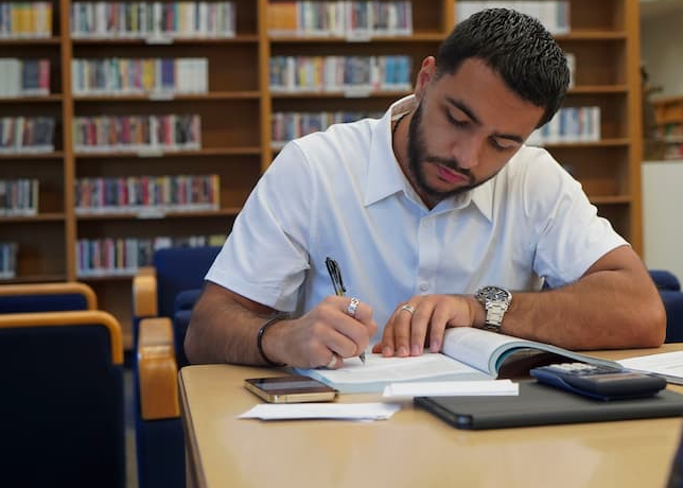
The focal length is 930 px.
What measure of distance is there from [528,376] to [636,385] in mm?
213

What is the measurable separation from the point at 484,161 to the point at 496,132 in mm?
64

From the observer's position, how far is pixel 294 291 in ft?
5.57

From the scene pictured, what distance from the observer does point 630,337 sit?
58.6 inches

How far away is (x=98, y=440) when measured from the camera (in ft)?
9.14

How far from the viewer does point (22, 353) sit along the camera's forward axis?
105 inches

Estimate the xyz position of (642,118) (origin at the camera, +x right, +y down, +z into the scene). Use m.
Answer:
(2.18, -0.91, 6.76)

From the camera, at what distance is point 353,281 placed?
1.74 meters

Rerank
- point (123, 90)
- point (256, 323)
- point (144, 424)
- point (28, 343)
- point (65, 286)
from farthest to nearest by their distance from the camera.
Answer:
point (123, 90)
point (65, 286)
point (28, 343)
point (144, 424)
point (256, 323)

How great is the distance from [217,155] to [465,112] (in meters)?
4.63

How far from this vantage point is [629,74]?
617 cm

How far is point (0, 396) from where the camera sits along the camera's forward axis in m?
2.69

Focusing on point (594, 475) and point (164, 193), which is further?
point (164, 193)

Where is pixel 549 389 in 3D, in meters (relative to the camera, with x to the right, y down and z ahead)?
(0.24, 0.16, 1.06)

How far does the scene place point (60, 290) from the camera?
3.52 m

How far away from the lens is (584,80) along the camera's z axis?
638 centimetres

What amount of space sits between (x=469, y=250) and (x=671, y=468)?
4.45 ft

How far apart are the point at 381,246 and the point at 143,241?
14.4ft

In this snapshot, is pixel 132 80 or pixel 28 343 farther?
pixel 132 80

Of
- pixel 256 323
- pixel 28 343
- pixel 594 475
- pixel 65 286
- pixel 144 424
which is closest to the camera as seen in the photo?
pixel 594 475

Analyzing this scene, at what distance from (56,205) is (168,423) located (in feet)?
13.2

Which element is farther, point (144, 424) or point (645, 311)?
point (144, 424)

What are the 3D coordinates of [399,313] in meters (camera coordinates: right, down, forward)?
(0.08, 0.10, 1.35)
